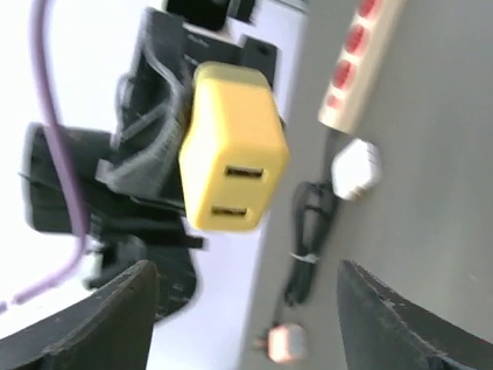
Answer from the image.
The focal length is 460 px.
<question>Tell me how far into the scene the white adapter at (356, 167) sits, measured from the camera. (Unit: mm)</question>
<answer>539 millimetres</answer>
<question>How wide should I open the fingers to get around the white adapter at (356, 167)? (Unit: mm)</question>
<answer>74 millimetres</answer>
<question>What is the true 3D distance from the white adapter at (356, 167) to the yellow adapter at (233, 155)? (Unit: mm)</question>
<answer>422 millimetres</answer>
